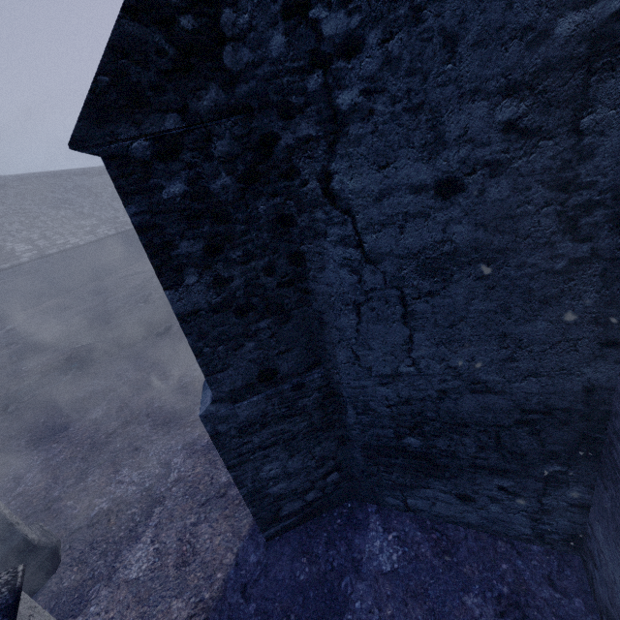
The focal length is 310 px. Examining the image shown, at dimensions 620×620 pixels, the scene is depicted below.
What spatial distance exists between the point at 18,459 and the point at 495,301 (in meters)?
9.63

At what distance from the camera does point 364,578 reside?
3529mm

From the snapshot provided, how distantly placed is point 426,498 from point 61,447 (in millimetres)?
7654

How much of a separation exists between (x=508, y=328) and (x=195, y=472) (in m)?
5.37

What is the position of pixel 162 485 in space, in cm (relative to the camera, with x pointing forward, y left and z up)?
(533, 254, -302)

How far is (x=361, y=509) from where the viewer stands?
4.23 metres

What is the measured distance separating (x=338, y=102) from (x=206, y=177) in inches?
44.8

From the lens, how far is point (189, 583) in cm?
389

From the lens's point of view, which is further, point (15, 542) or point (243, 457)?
point (15, 542)

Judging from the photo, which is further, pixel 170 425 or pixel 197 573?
pixel 170 425

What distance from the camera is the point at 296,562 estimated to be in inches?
151

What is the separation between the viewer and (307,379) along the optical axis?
11.1 ft

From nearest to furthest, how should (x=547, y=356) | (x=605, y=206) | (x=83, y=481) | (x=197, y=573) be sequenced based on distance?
(x=605, y=206)
(x=547, y=356)
(x=197, y=573)
(x=83, y=481)

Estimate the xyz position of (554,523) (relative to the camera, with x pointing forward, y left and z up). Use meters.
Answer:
(3.20, -2.53, -2.21)

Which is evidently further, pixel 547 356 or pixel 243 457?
pixel 243 457

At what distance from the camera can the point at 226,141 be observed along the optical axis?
95.2 inches

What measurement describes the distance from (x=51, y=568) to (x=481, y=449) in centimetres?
593

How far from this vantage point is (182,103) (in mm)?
2262

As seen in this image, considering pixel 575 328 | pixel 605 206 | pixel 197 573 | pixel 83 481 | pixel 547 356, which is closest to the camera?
pixel 605 206

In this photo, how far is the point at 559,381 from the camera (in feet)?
8.22

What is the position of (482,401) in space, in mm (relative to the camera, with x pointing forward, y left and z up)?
(2857, -1594, -844)

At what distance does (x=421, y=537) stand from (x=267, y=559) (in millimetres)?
1944

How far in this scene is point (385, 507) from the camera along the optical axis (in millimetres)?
4168
